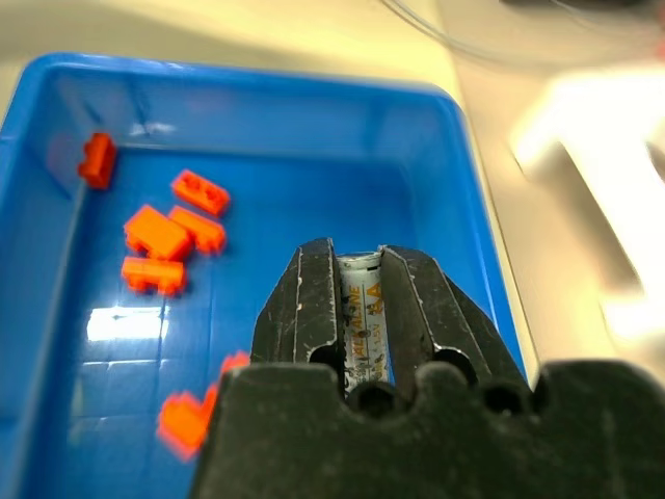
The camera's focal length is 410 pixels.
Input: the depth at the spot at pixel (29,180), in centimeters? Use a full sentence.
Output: The spot at pixel (29,180) lies at roughly 19.3 cm from the camera.
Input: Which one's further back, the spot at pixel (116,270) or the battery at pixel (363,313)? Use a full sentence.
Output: Out of the spot at pixel (116,270) and the battery at pixel (363,313), the one further from the camera is the spot at pixel (116,270).
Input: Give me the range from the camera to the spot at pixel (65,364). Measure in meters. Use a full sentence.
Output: Looking through the camera, the spot at pixel (65,364) is about 0.199 m away.
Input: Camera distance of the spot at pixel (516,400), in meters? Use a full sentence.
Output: The distance between the lens and the spot at pixel (516,400) is 0.061 m.
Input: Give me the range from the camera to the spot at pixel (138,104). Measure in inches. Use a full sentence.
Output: Looking through the camera, the spot at pixel (138,104) is about 9.0 in away.
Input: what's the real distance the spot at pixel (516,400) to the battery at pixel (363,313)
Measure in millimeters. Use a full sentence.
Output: In the real scene, the spot at pixel (516,400) and the battery at pixel (363,313) are separated by 48 mm, point to point.
